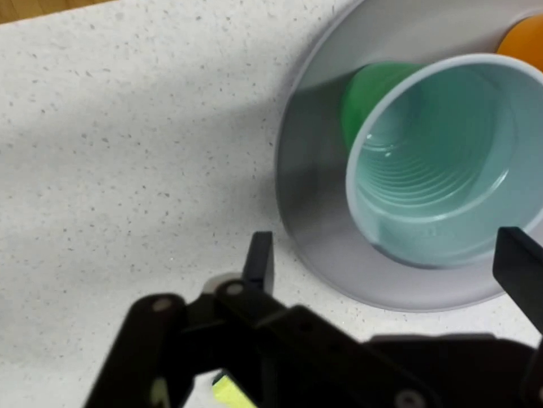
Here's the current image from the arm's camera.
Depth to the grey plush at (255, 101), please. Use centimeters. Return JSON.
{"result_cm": null}
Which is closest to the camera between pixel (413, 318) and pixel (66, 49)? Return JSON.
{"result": "pixel (66, 49)"}
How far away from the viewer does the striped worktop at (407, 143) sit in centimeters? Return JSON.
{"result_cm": null}
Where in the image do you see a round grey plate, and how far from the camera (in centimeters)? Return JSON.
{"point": [317, 224], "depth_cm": 30.1}
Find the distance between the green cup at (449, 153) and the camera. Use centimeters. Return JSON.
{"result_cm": 22.6}
